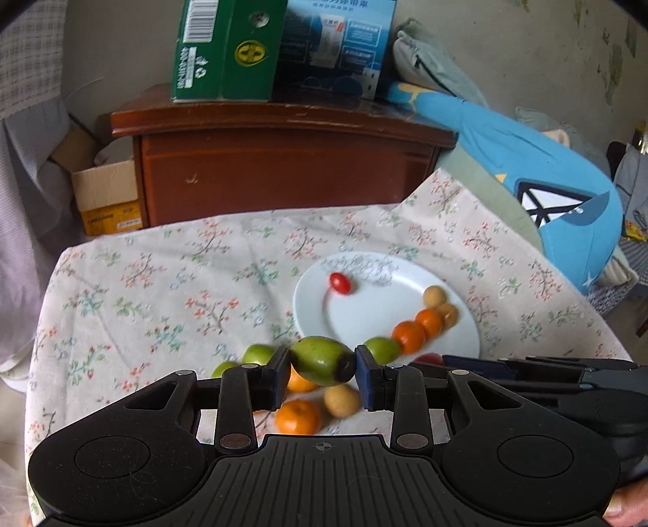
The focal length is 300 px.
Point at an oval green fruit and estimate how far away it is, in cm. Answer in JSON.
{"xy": [320, 359], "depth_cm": 13.8}
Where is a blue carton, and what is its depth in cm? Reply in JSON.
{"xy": [334, 43], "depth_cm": 45.6}
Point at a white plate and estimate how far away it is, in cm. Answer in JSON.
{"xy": [390, 286], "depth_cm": 35.6}
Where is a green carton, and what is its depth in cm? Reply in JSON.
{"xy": [228, 41], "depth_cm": 23.3}
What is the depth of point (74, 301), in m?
0.25
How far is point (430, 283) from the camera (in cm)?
36.3
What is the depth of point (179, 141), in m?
0.30
